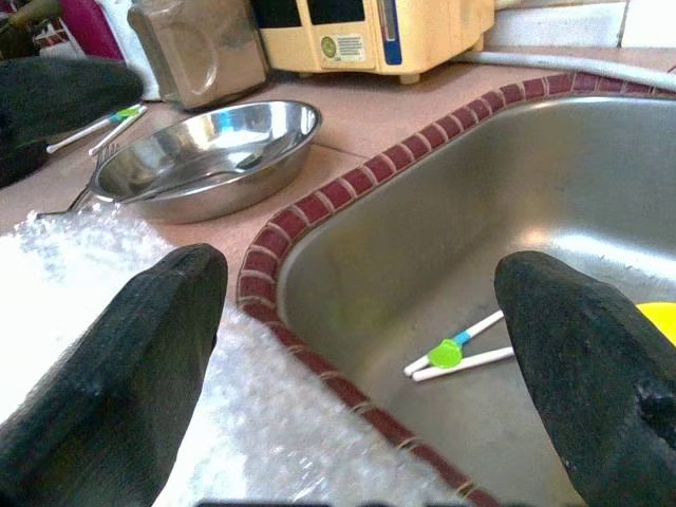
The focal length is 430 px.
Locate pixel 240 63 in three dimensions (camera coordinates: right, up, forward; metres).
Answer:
(-0.102, 0.198, 0.456)

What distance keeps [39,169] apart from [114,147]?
0.081 metres

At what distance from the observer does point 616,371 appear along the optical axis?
6.1 cm

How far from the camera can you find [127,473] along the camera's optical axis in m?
0.059

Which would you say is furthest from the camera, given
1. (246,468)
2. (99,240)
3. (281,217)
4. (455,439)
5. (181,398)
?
(455,439)

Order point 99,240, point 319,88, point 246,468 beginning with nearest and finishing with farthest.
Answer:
1. point 246,468
2. point 99,240
3. point 319,88

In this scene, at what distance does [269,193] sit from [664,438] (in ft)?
0.748

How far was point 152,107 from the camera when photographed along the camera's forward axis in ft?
1.797

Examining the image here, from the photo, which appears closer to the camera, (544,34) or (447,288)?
(447,288)

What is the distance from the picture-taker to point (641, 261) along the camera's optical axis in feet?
1.116

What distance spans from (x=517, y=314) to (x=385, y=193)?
0.198 meters

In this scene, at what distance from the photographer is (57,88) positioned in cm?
17.9

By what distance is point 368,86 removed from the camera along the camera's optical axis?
16.47 inches

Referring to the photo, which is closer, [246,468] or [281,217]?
[246,468]

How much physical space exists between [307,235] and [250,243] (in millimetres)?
35

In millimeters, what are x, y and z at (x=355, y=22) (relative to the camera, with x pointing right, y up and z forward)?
(18, 192, 359)

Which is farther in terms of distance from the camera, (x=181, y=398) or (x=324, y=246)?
(x=324, y=246)

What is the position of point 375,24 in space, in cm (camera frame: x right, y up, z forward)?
(3.4, 18.3, 34.7)

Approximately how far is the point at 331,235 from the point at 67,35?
663mm

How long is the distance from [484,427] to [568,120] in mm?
240

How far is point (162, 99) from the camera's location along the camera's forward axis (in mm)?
522

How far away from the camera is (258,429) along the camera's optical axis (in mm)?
100

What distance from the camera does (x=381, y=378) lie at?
319 millimetres
